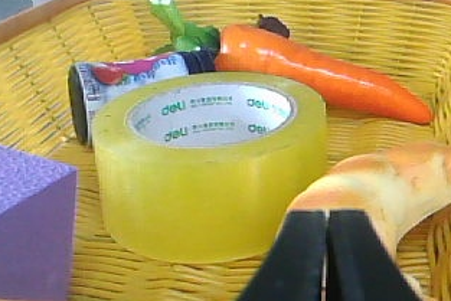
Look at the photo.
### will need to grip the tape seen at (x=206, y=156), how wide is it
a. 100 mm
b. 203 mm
a. 100 mm

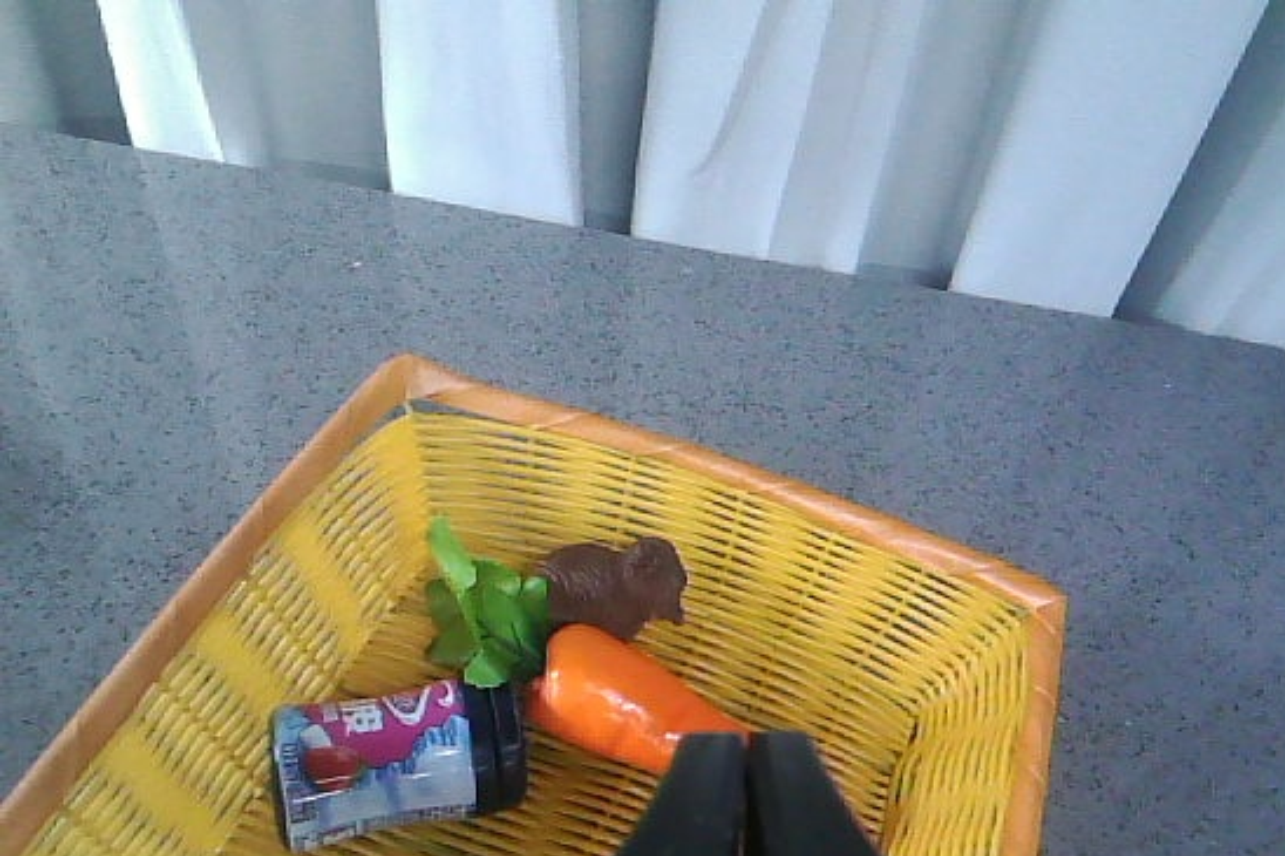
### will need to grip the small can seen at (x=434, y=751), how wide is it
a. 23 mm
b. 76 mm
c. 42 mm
c. 42 mm

